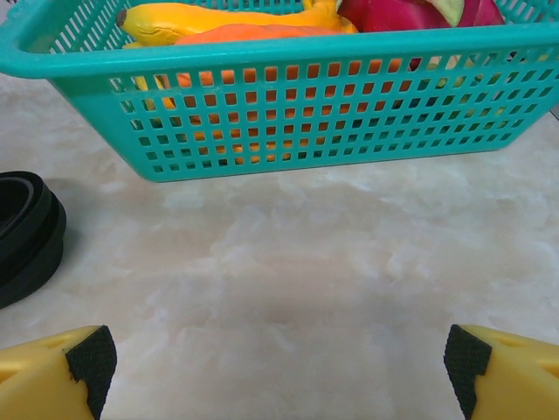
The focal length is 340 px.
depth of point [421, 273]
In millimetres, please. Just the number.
195

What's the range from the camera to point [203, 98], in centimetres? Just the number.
17.4

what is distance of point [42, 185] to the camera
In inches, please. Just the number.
7.3

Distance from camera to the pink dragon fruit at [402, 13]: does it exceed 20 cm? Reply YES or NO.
YES

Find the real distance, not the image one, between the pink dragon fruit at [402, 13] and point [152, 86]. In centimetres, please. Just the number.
20.5

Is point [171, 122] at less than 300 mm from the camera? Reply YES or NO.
YES

